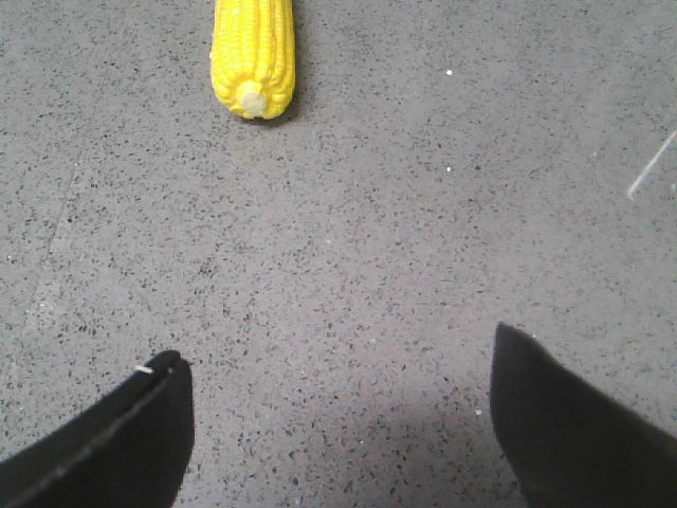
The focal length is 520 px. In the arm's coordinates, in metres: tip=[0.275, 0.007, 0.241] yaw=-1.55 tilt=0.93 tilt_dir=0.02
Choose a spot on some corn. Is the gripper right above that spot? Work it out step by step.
Corn: at (252, 44)
Where the gripper would land: (349, 479)
Offset right in the picture ≈ -0.050 m
Offset up in the picture ≈ 0.219 m
Picture right, in the arm's axes = (cos(yaw), sin(yaw)) = (cos(-1.55), sin(-1.55)) = (0.021, -1.000)
Picture up, in the arm's axes = (-sin(yaw), cos(yaw)) = (1.000, 0.021)
Move = offset right * picture right + offset up * picture up = -0.050 * (0.021, -1.000) + 0.219 * (1.000, 0.021) = (0.218, 0.055) m
New position = tip + move = (0.275, 0.007) + (0.218, 0.055) = (0.493, 0.062) m
Distance to move = sqrt(0.218^2 + 0.055^2) = 0.225 m
Lined up (within 0.02 m)? 0.225 >= 0.02, so no
